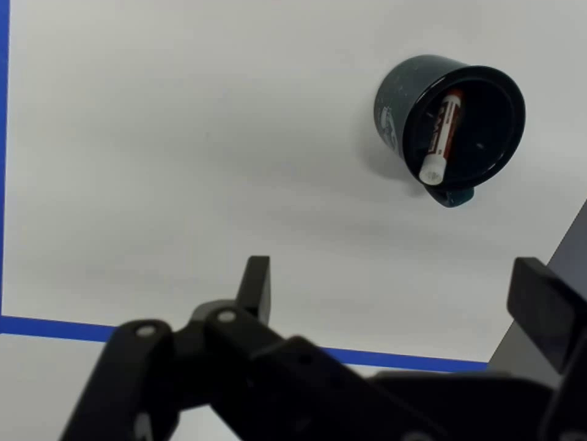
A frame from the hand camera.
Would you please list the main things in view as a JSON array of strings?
["mug", "marker", "blue tape", "white surface", "black gripper"]
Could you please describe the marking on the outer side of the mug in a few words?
A small whitish printed design
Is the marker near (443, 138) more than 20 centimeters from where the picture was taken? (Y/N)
Y
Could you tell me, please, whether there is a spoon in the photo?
No, there is no spoon in the photo.
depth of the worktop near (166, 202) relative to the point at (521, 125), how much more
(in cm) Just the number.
8.2
